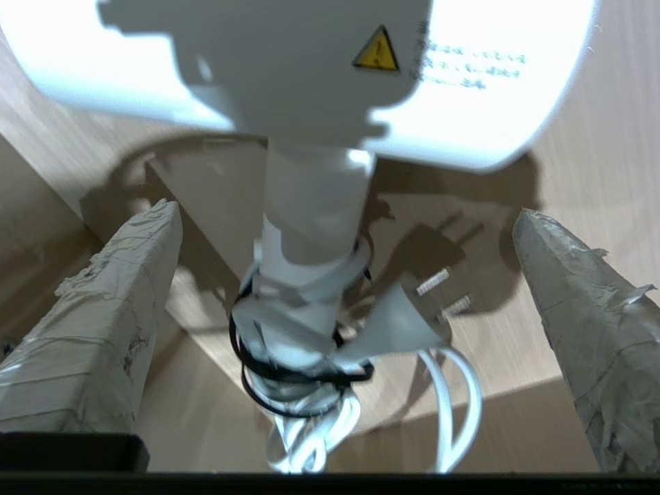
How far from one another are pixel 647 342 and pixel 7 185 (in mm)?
218

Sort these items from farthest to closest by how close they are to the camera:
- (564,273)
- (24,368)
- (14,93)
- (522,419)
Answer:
(522,419)
(14,93)
(564,273)
(24,368)

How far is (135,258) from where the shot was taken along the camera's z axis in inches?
3.80

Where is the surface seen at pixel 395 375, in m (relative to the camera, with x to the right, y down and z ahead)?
(0.037, 0.072, 0.249)

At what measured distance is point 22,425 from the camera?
0.207 ft

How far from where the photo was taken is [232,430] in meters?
0.238

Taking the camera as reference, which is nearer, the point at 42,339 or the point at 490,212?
the point at 42,339

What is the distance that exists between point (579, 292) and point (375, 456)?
20.7cm

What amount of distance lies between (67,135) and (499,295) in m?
0.211

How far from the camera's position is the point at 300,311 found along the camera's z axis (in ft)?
0.475

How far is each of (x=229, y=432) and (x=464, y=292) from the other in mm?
144

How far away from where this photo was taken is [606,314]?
88 mm

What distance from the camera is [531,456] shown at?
0.231 m

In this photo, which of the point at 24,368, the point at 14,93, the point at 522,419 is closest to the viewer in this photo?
the point at 24,368

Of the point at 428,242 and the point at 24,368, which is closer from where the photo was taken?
the point at 24,368

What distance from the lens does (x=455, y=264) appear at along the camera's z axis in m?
0.210

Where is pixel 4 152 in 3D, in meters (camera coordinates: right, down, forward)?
(-0.139, -0.040, 0.181)

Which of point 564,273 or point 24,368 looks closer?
point 24,368

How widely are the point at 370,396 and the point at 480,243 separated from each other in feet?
0.384

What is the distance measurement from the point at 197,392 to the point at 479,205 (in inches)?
6.54

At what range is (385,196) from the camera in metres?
0.189

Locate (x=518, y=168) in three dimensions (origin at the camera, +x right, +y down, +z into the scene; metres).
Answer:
(0.076, -0.032, 0.182)

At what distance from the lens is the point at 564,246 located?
10.6 centimetres
